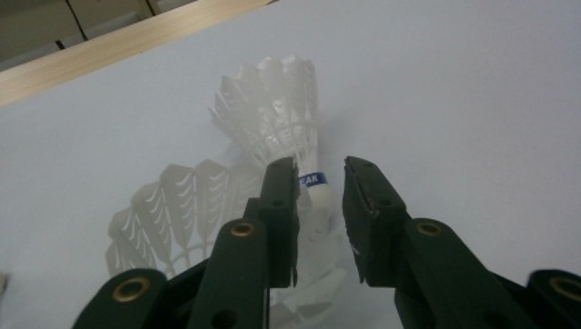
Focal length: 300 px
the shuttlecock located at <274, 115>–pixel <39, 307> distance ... 0.147 meters
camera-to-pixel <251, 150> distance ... 0.150 meters
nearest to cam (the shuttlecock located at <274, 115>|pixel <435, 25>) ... The shuttlecock located at <274, 115>
